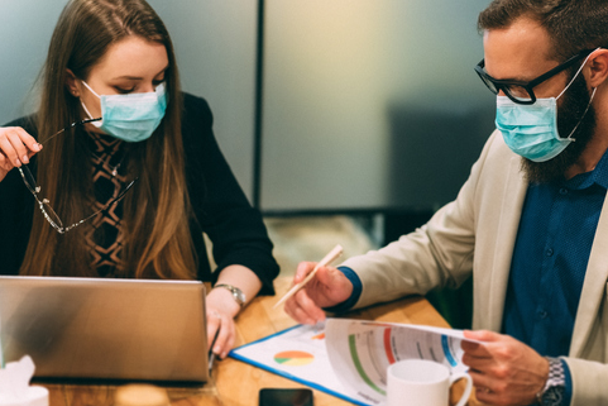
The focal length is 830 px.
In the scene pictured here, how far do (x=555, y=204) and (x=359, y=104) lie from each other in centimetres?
107

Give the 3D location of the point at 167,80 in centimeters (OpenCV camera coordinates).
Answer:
(-30, -27, 180)

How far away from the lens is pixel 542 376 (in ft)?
4.25

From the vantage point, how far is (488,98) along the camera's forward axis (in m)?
2.63

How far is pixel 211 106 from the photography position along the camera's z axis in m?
2.49

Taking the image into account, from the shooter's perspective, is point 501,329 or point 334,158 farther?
point 334,158

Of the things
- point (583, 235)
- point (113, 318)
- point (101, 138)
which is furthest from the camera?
point (101, 138)

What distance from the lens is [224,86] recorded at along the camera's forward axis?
97.7 inches

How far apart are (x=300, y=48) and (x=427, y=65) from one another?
1.33 feet

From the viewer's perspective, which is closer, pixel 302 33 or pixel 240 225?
pixel 240 225

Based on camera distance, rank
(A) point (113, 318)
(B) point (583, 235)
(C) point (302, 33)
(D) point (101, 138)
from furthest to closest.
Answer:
(C) point (302, 33) > (D) point (101, 138) > (B) point (583, 235) > (A) point (113, 318)

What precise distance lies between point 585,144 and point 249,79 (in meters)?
1.20

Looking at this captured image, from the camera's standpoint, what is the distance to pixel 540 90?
59.0 inches

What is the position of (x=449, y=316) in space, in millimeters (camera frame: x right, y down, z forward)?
(367, 287, 2118)

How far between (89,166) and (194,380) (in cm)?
63

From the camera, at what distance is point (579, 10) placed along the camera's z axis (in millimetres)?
1464

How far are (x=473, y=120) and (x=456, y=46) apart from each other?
24 cm

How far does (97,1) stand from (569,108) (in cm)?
98

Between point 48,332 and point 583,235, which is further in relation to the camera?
point 583,235

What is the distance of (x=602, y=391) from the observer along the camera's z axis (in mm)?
1302

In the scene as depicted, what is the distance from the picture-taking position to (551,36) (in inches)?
57.9

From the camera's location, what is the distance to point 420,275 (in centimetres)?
175

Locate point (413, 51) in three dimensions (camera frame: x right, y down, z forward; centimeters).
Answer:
(34, -47, 256)
